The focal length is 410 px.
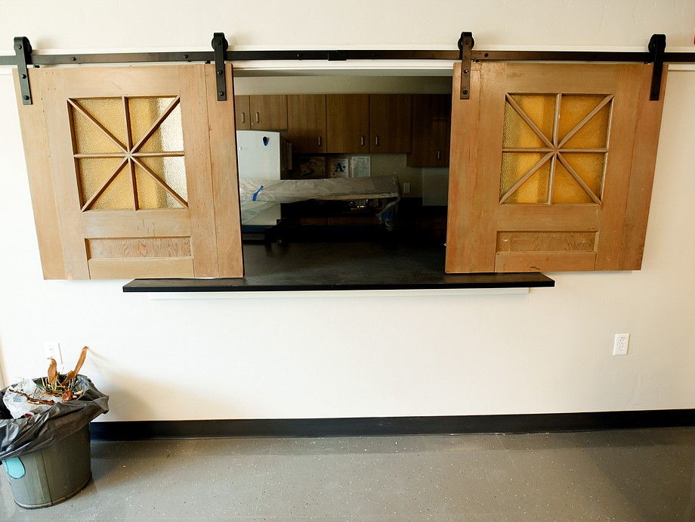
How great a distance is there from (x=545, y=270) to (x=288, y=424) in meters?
1.49

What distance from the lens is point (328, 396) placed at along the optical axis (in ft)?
6.91

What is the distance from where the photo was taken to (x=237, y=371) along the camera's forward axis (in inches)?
81.1

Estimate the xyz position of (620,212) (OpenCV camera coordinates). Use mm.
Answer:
(1244, -222, 1869)

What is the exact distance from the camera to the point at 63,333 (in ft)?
6.56

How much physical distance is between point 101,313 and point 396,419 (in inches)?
62.0

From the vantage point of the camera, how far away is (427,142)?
4521 mm

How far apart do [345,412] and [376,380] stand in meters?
0.24

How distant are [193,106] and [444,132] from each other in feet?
10.9

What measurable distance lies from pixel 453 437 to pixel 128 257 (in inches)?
72.8

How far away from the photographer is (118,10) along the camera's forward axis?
172 centimetres

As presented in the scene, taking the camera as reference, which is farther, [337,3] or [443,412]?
[443,412]

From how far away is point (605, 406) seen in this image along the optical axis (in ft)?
7.15

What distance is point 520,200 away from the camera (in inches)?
73.8

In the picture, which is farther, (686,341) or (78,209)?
(686,341)

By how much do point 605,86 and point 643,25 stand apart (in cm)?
33

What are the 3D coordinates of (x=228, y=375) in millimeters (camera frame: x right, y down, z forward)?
(-603, 579, 2063)

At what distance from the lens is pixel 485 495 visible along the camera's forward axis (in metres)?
1.78

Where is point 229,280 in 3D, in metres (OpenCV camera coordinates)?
(-0.54, 0.09, 1.87)

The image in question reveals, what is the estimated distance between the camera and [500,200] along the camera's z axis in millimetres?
1849

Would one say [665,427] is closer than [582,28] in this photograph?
No
